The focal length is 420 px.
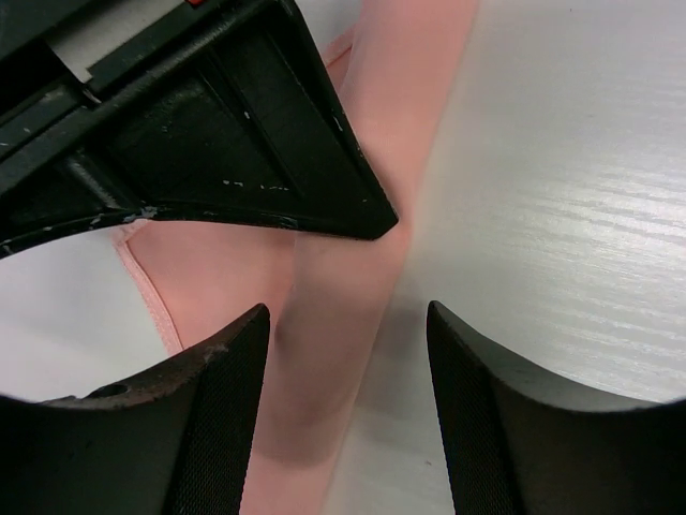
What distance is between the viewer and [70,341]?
8.63 inches

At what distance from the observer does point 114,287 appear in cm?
20.9

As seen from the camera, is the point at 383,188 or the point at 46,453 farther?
the point at 383,188

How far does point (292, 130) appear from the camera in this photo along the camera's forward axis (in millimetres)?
114

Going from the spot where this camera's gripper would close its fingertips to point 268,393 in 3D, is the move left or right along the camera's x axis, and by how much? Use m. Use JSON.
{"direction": "left", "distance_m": 0.031}

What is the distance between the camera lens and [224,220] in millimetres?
115

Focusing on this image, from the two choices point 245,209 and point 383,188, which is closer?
point 245,209

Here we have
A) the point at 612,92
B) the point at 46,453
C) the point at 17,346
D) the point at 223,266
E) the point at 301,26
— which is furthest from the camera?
the point at 17,346

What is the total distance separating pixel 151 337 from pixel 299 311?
87 millimetres

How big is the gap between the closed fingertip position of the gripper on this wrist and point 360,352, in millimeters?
22

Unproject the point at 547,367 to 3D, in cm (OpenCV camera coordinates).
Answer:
(6.8, 3.7, 14.2)

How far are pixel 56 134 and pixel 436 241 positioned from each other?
0.118 m

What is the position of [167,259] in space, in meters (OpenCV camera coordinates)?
(-0.086, 0.000, 0.198)

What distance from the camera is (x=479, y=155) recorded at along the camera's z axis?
0.151 m

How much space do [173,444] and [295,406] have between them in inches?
4.00

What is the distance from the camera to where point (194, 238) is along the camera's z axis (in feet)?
0.633

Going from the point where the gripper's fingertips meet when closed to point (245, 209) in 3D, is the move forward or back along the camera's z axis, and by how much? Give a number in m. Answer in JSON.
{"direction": "back", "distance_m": 0.033}

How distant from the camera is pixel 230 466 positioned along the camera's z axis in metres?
0.101

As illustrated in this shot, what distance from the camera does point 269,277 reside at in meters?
0.179

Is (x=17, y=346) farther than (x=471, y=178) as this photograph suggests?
Yes

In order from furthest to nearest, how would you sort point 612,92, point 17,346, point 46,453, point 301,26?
1. point 17,346
2. point 612,92
3. point 301,26
4. point 46,453

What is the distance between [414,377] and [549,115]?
0.105 meters

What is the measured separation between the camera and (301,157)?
11.8 cm

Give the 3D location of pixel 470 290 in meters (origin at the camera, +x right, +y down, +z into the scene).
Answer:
(0.044, 0.011, 0.151)

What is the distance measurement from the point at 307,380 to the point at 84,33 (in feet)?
0.420

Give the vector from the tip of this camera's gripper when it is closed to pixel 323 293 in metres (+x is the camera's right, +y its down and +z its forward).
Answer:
(-0.008, -0.006, 0.008)

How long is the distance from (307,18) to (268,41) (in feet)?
0.283
